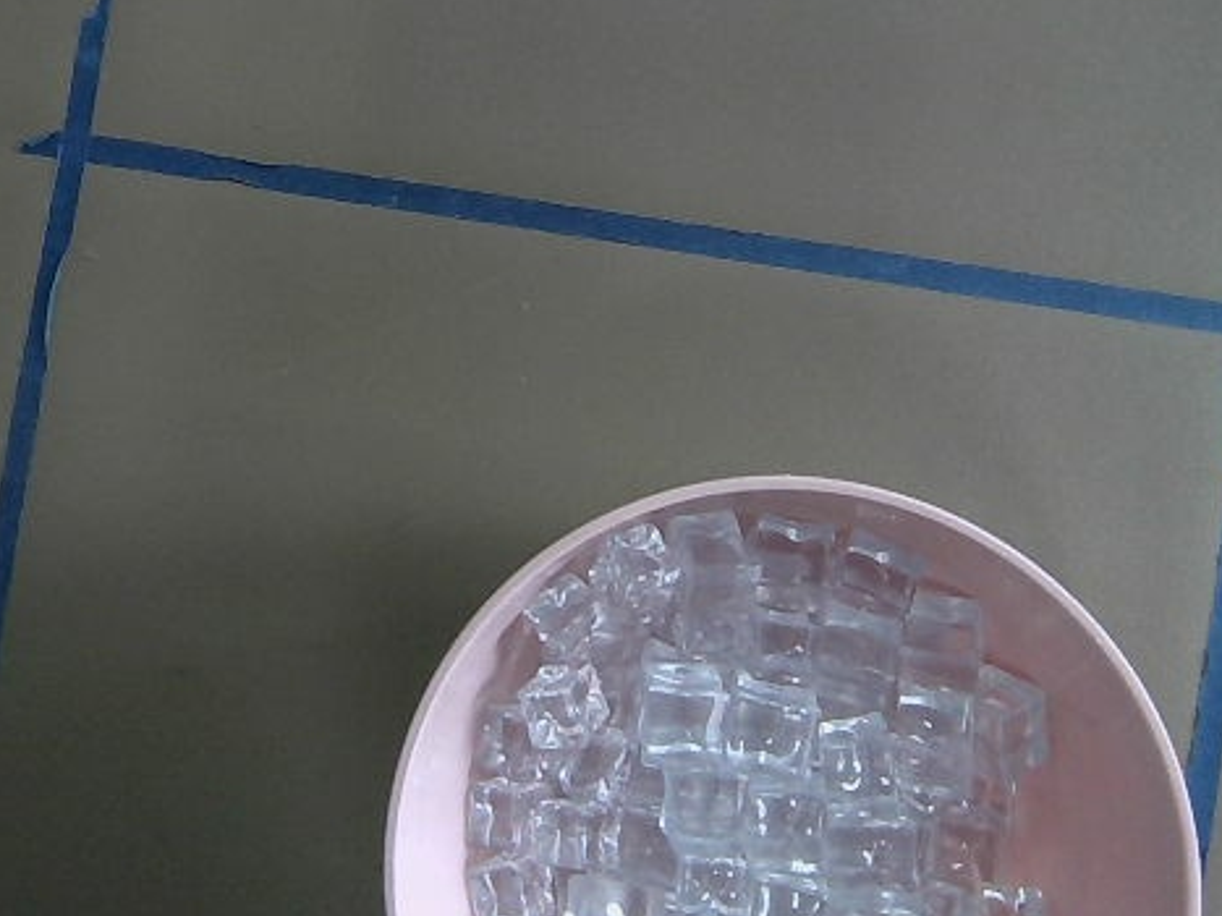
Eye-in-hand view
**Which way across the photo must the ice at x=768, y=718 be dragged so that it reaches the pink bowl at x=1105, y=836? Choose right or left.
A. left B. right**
B

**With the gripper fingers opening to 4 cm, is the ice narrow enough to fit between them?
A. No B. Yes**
B

